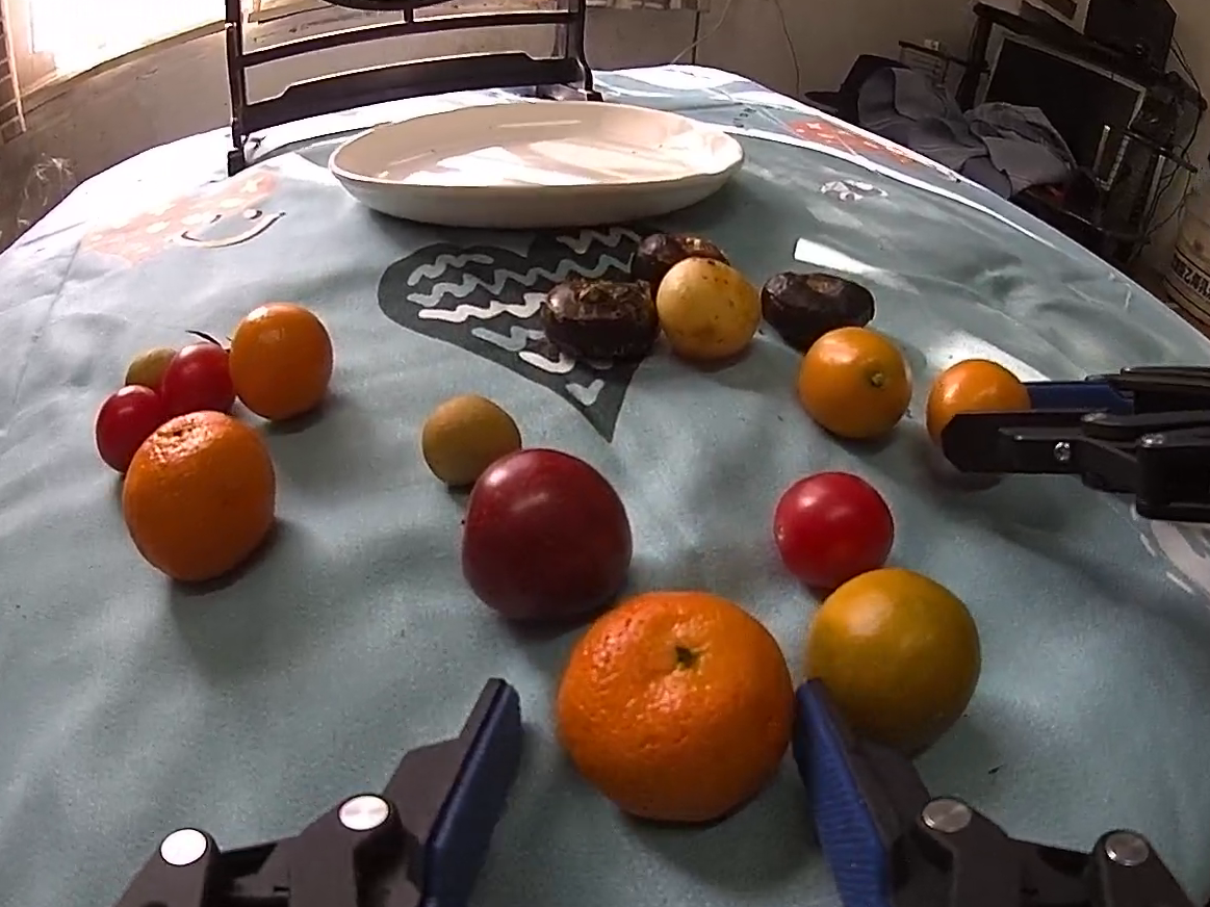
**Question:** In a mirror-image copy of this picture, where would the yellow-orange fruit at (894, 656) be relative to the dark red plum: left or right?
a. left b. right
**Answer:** a

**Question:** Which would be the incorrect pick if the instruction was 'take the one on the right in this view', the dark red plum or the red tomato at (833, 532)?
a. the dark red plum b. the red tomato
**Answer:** a

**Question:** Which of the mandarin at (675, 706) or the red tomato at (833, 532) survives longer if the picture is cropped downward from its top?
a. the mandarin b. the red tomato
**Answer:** a

